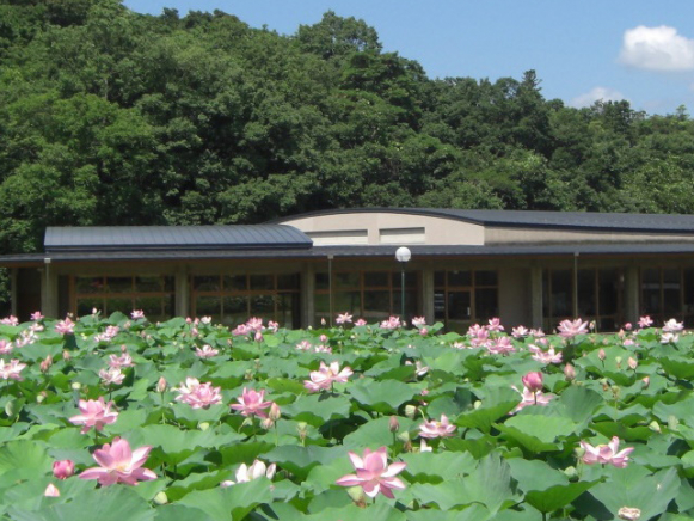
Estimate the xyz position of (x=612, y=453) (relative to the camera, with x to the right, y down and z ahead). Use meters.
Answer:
(0.78, 0.57, 3.28)

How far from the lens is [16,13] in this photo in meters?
57.0

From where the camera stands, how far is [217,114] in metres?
45.8

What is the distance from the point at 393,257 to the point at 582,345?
72.1ft

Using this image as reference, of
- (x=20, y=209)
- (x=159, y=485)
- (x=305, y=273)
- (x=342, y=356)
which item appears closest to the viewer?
(x=159, y=485)

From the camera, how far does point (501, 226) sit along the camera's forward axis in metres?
33.2

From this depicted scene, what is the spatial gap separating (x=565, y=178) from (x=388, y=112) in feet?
32.5

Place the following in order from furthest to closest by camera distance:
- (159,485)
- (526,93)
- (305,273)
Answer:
(526,93) → (305,273) → (159,485)

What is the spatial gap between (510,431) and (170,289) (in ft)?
88.2

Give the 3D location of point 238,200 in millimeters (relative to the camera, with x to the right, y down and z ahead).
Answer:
(-4215, -2341, 44837)

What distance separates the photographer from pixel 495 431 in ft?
14.3

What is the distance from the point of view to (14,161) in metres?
43.5

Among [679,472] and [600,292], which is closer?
[679,472]

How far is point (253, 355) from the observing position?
8358 millimetres

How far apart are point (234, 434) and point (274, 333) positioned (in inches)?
289

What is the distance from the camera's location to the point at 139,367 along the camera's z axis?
692 centimetres

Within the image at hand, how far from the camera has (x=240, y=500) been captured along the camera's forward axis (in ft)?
9.26

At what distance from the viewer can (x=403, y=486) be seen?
2872 millimetres

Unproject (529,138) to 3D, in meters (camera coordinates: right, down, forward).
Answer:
(9.75, -6.52, 60.03)

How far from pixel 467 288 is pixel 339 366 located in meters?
26.3

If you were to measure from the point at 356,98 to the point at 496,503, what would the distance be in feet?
184

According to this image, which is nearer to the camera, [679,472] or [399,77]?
[679,472]

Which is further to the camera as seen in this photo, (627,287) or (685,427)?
(627,287)
